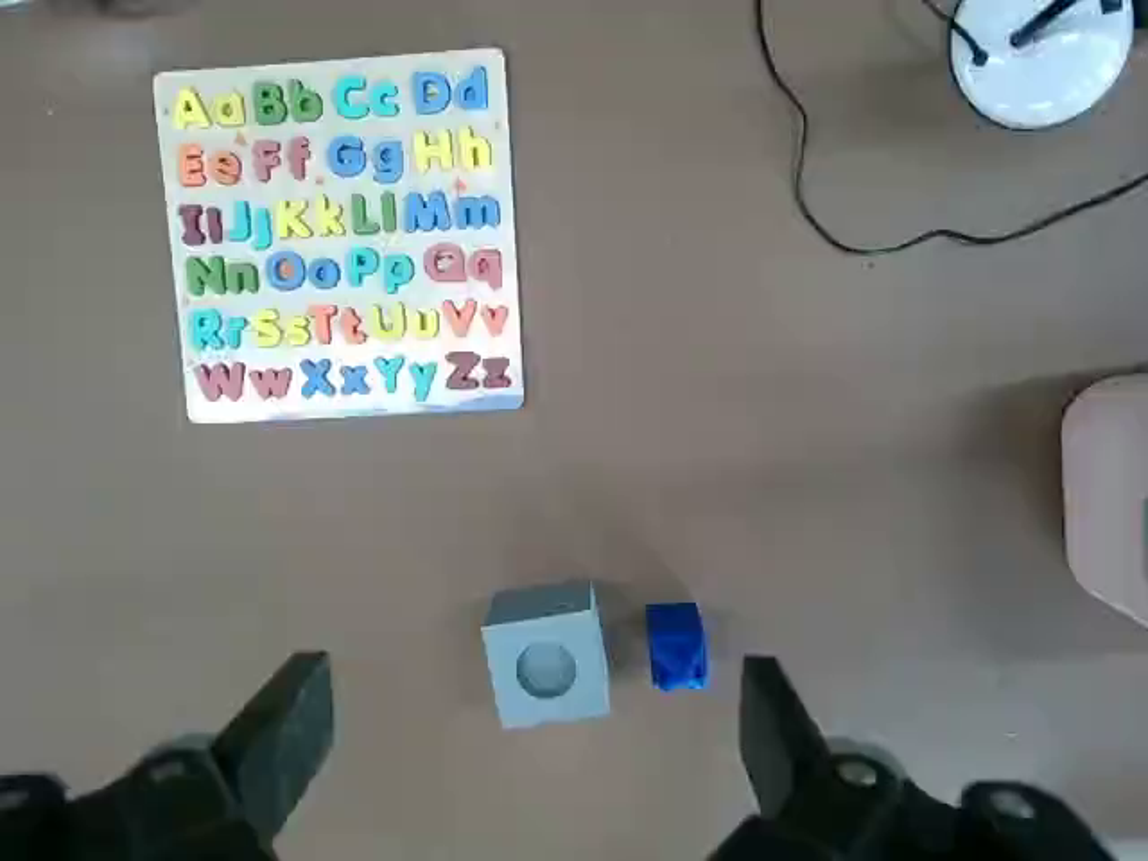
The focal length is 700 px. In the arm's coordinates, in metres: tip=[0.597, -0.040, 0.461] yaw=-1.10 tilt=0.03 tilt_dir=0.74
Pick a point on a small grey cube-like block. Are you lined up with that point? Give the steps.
Small grey cube-like block: at (544, 644)
Going straight down, the gripper lands at: (580, 444)
Gap right in the picture: about -0.029 m
Gap up in the picture: about -0.159 m
Picture right, in the arm's axes = (cos(yaw), sin(yaw)) = (cos(-1.10), sin(-1.10)) = (0.454, -0.891)
Picture up, in the arm's axes = (-sin(yaw), cos(yaw)) = (0.891, 0.454)
Move = gap right * picture right + gap up * picture up = -0.029 * (0.454, -0.891) + (-0.159) * (0.891, 0.454) = (-0.155, -0.046) m
Goal = tip + move = (0.597, -0.040) + (-0.155, -0.046) = (0.442, -0.086) m
Length of the move = sqrt((-0.155)^2 + (-0.046)^2) = 0.162 m
Lined up (within 0.02 m)? 0.162 >= 0.02, so no
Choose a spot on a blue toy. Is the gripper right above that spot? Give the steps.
Blue toy: at (675, 632)
Going straight down, the gripper lands at: (580, 444)
Gap right in the picture: about 0.078 m
Gap up in the picture: about -0.151 m
Picture right, in the arm's axes = (cos(yaw), sin(yaw)) = (cos(-1.10), sin(-1.10)) = (0.454, -0.891)
Picture up, in the arm's axes = (-sin(yaw), cos(yaw)) = (0.891, 0.454)
Move = gap right * picture right + gap up * picture up = 0.078 * (0.454, -0.891) + (-0.151) * (0.891, 0.454) = (-0.099, -0.138) m
Goal = tip + move = (0.597, -0.040) + (-0.099, -0.138) = (0.498, -0.178) m
Length of the move = sqrt((-0.099)^2 + (-0.138)^2) = 0.170 m
Lined up (within 0.02 m)? 0.170 >= 0.02, so no
